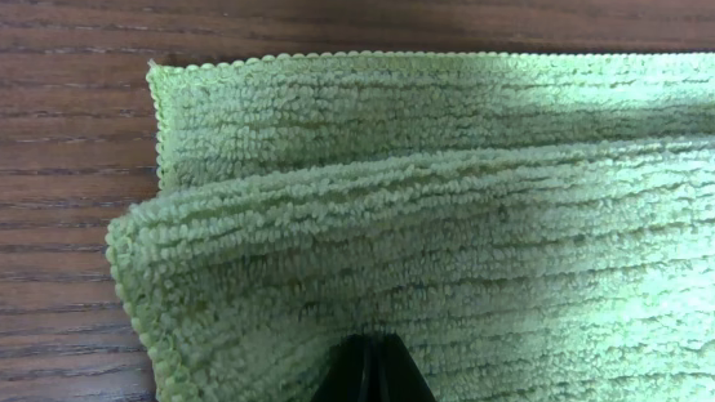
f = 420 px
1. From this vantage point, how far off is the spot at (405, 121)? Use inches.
Approx. 4.0 inches.
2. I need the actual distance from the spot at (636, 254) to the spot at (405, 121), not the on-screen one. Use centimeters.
Approx. 7.1 centimeters.
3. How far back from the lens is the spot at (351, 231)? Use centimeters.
Approx. 9.3 centimeters.
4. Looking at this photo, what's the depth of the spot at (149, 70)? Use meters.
Approx. 0.095 meters.
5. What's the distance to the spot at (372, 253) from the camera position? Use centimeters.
Approx. 9.5 centimeters.
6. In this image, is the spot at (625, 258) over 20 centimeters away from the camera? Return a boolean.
False
